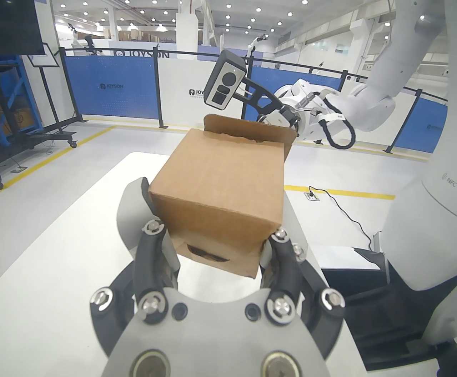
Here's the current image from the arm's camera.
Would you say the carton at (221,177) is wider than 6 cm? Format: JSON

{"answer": true}

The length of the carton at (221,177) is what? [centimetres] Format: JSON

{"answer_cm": 11.4}

